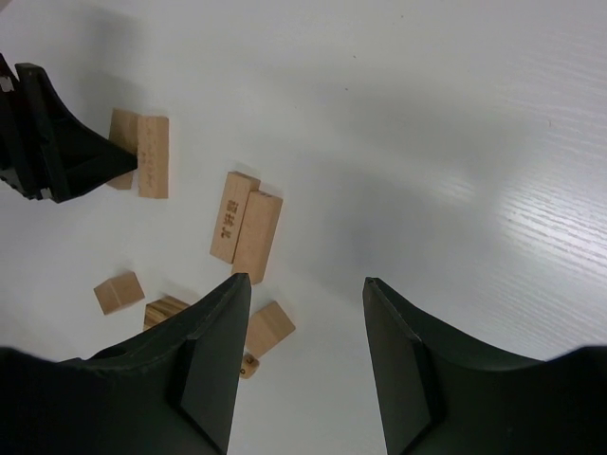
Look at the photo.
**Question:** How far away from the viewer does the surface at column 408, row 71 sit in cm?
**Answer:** 25.5 centimeters

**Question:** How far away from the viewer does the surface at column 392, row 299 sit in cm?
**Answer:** 11.3 centimeters

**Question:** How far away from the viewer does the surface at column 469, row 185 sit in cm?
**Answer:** 24.7 centimeters

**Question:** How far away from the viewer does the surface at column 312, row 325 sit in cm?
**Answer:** 31.0 centimeters

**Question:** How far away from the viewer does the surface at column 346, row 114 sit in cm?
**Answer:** 27.6 centimeters

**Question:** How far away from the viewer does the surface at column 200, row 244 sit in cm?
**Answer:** 34.9 centimeters

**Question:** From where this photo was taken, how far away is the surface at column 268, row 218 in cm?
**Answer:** 29.9 centimeters

